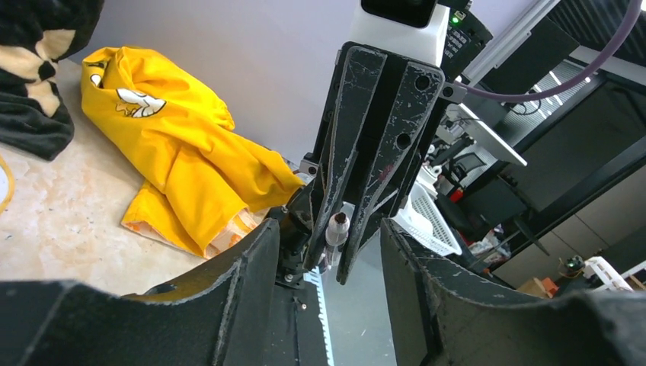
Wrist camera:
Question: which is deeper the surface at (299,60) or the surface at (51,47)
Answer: surface at (299,60)

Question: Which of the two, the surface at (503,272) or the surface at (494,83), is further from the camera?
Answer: surface at (503,272)

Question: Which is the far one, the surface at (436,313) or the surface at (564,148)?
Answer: surface at (564,148)

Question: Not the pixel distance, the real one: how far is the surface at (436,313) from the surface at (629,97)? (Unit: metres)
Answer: 4.628

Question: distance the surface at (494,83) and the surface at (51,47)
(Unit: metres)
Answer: 0.995

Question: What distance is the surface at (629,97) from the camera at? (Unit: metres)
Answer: 3.377

